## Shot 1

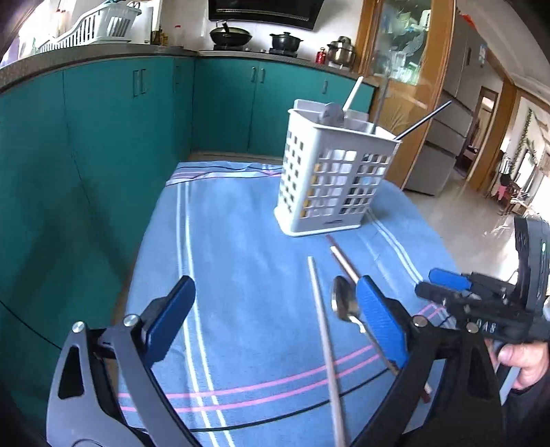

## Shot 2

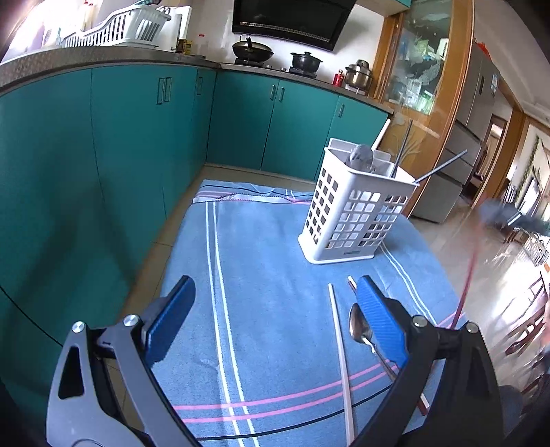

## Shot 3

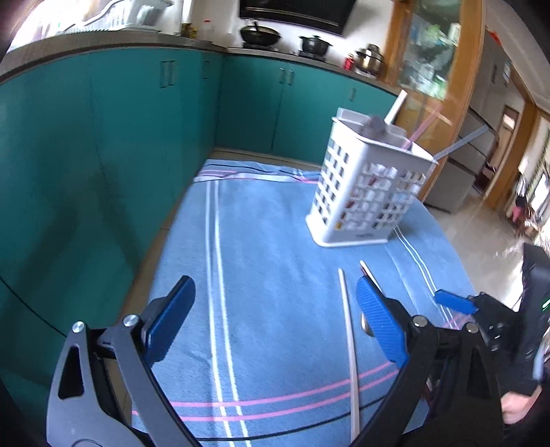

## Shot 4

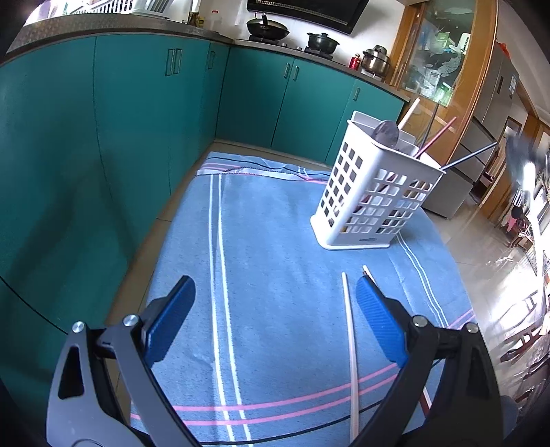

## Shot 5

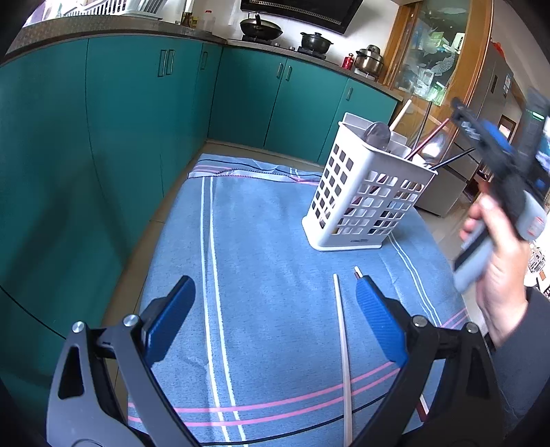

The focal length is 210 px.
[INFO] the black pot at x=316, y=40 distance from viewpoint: 1.101 m
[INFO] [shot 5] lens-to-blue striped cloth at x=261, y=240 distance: 0.274 m
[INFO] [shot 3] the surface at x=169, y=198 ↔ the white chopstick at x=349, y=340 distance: 0.909 m
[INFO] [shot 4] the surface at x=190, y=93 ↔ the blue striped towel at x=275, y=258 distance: 0.891 m
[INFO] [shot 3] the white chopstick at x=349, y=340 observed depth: 0.187 m
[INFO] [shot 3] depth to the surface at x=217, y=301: 0.200 m
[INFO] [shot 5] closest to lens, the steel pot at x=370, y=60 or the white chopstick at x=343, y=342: the white chopstick
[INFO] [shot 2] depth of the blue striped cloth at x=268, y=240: 0.333 m
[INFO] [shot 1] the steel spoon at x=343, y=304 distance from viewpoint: 0.208 m
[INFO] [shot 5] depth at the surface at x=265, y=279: 0.234 m
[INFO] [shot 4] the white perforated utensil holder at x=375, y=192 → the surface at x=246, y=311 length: 0.188 m
